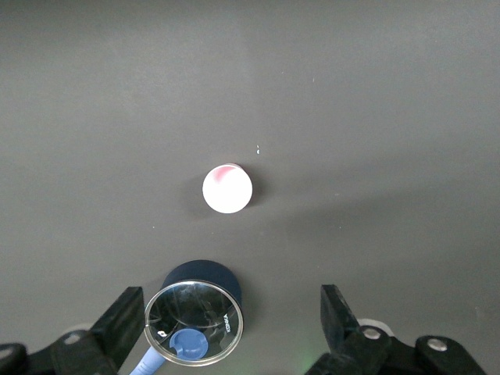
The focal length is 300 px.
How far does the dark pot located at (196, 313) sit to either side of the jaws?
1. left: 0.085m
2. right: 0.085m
1.
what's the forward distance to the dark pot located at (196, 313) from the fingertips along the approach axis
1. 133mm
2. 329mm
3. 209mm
2.
